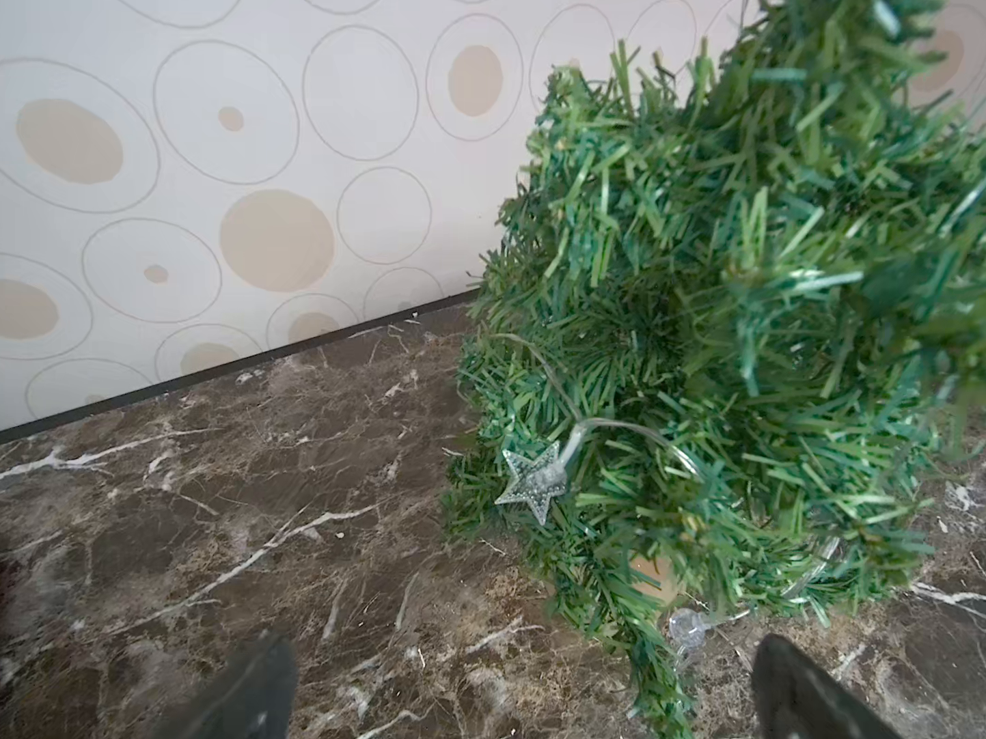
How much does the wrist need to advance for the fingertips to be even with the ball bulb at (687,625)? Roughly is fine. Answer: 18 centimetres
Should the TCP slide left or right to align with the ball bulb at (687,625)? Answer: Right
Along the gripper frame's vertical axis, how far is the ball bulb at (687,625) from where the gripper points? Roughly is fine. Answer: Down 22 centimetres
